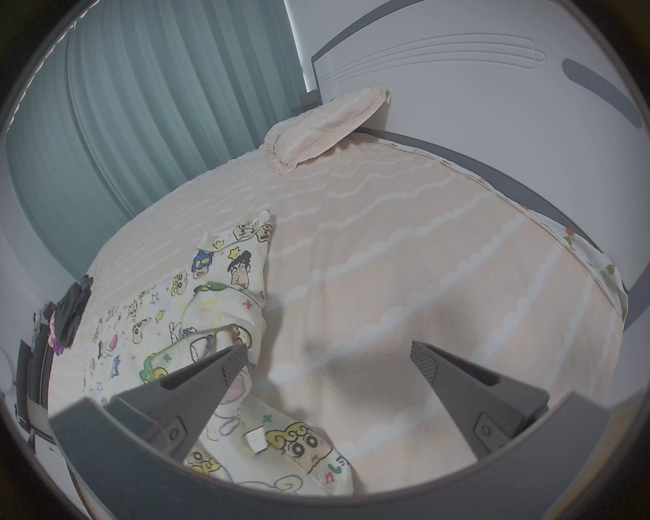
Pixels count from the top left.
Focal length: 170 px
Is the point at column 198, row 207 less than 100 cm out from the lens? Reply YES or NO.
YES
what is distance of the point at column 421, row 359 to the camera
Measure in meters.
0.076 m
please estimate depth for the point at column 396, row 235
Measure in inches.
8.3 in
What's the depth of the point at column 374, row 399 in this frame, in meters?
0.111 m
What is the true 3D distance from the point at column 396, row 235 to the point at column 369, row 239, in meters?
0.036 m
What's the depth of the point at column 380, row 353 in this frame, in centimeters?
13.4 cm
